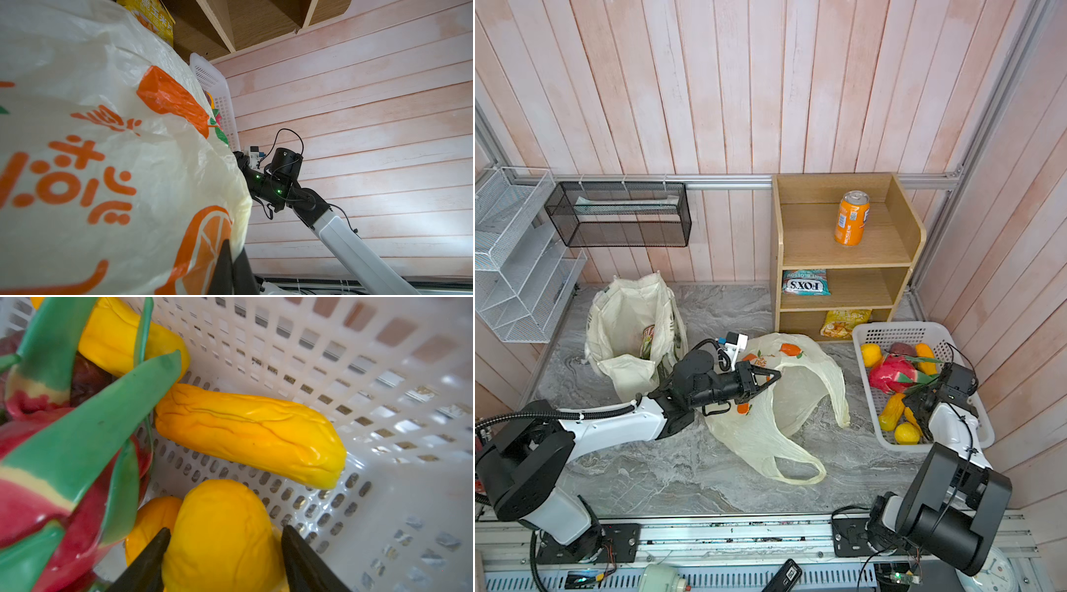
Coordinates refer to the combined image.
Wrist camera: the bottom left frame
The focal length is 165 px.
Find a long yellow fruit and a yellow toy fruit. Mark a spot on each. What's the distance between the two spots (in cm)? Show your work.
Long yellow fruit: at (250, 434), depth ≈ 9.0 cm
Yellow toy fruit: at (219, 552), depth ≈ 7.1 cm
Gap across the image ≈ 5.1 cm
Depth gap = 9.0 - 7.1 = 1.9 cm
Distance = sqrt(gap across the image^2 + depth gap^2) = sqrt(5.1^2 + 1.9^2) = 5.4 cm
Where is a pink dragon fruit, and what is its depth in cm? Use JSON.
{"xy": [38, 488], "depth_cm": 5.9}
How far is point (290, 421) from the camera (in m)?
0.09
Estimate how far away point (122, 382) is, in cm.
7.7
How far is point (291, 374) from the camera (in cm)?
9.1
